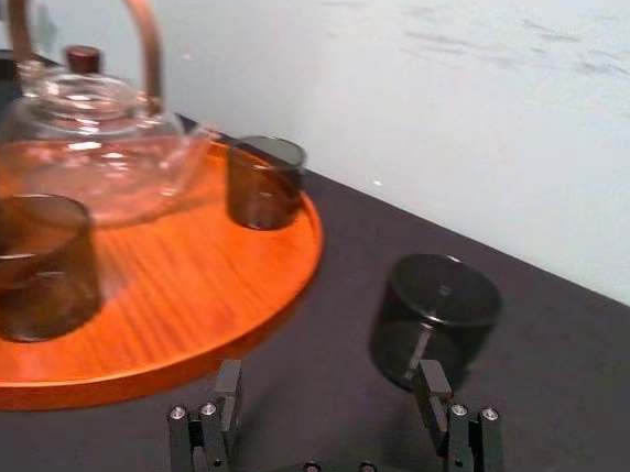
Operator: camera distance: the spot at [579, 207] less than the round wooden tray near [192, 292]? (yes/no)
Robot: no
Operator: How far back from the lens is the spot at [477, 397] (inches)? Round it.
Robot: 10
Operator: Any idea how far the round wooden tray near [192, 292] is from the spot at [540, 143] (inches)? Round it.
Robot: 12
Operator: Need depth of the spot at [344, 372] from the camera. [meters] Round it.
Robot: 0.26
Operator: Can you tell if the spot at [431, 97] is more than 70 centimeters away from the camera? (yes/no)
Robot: no
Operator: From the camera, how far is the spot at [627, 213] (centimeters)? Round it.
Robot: 35
